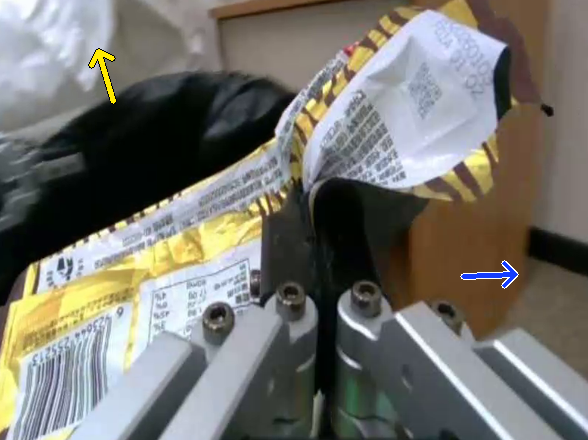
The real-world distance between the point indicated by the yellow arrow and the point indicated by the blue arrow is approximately 28.8in.
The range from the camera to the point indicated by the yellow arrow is 18.7in.
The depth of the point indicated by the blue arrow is 26.0in.
